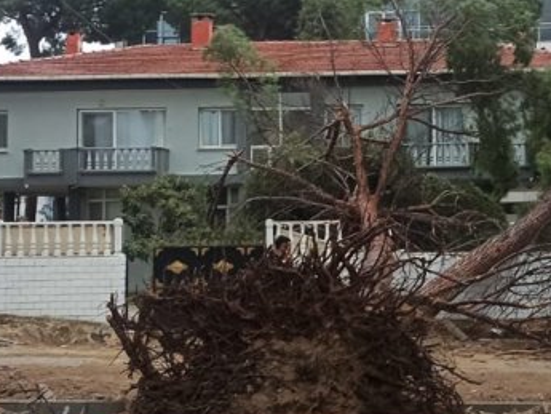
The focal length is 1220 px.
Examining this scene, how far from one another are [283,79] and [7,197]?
1319cm

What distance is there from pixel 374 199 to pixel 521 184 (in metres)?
12.6

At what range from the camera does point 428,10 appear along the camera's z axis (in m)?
23.7

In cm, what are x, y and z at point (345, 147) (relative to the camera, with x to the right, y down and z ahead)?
(120, -101, 2064)

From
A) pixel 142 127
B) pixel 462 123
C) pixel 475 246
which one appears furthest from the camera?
pixel 142 127

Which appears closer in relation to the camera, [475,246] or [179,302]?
[179,302]

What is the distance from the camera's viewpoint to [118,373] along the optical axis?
14.1 m

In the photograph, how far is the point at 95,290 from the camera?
21.2m

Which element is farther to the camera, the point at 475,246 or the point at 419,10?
the point at 419,10

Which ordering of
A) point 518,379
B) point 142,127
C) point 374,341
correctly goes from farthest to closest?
point 142,127, point 518,379, point 374,341

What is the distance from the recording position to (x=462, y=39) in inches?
928

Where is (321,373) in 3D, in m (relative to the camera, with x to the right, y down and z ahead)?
(0.34, 1.22, 8.95)

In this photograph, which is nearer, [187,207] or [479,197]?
[479,197]

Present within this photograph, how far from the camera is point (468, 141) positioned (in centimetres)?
2909

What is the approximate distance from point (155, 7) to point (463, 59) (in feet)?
91.4

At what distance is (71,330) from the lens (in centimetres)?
2058

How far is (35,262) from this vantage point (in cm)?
2123

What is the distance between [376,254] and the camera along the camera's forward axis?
11956 millimetres

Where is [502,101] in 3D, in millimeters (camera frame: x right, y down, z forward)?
(4787, -2225, 25374)

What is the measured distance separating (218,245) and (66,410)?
10.3 metres

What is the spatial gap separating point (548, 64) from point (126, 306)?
22916mm

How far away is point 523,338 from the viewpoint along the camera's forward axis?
44.6ft

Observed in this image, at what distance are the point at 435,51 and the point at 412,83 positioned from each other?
154cm
